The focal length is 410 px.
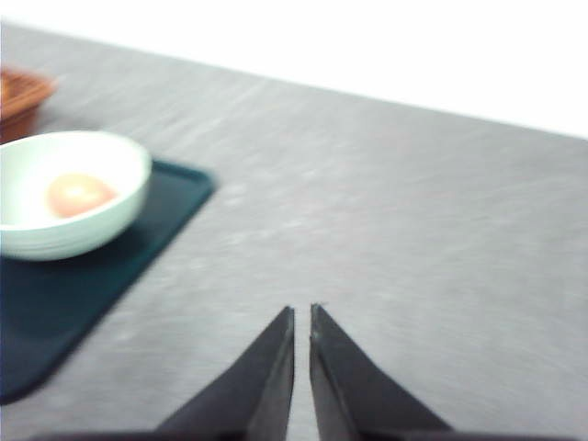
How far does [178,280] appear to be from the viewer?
1.065 ft

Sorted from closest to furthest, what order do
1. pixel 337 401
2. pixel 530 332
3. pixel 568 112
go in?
pixel 337 401, pixel 530 332, pixel 568 112

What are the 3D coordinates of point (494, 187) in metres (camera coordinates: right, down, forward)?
(0.226, -0.037, 0.490)

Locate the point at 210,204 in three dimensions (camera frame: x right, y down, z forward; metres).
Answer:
(-0.089, -0.015, 0.406)

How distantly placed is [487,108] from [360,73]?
0.207m

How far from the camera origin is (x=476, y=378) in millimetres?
283

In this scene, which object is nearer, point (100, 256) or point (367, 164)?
point (100, 256)

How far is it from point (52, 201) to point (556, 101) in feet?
2.182

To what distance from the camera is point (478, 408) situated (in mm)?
266

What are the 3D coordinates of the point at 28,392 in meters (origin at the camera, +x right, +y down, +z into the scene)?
(-0.161, 0.102, 0.244)

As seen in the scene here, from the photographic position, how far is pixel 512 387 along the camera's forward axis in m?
0.281

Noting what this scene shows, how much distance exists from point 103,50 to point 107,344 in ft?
2.020

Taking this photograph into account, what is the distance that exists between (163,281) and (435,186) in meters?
0.314

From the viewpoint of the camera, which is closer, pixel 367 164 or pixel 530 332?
pixel 530 332

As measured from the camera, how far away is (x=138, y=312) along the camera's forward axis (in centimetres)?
29.7

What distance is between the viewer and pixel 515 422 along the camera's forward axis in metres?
0.261

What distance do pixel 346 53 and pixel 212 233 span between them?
1.409 ft

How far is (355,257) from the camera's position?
36.7 centimetres

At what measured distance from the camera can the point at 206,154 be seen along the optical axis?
48.2cm

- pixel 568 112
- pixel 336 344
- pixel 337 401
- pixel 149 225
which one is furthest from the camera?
pixel 568 112

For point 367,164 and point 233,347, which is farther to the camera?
point 367,164

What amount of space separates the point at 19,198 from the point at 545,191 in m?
0.542

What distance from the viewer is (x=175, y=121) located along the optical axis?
1.769 feet
